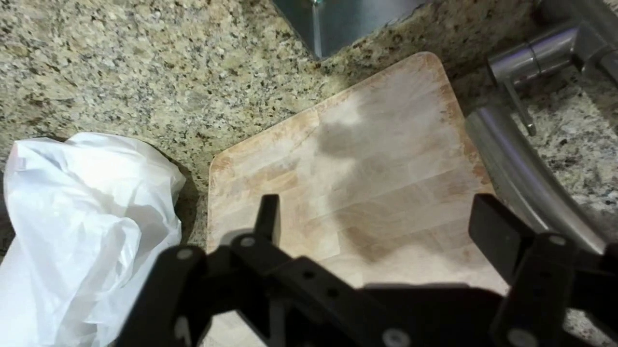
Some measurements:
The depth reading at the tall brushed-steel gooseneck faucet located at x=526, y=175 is 16 cm.
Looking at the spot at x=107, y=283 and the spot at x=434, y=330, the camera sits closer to the spot at x=434, y=330.
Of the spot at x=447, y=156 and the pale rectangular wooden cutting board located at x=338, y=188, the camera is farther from the pale rectangular wooden cutting board located at x=338, y=188.
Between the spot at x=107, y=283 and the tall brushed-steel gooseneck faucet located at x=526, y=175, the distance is 51 cm.
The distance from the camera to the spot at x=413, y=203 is 36 cm.
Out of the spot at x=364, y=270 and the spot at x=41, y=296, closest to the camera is the spot at x=364, y=270.
